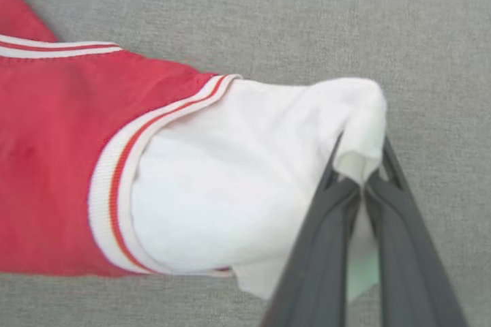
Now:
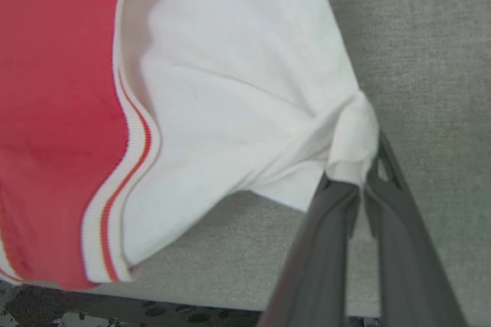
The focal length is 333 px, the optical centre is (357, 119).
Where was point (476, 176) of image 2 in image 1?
out of view
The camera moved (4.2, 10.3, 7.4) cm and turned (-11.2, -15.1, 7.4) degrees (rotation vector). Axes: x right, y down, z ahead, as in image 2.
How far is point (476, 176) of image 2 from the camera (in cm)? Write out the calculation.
Match in image 1: out of view, so can't triangulate
Estimated depth ≈ 13.2 cm
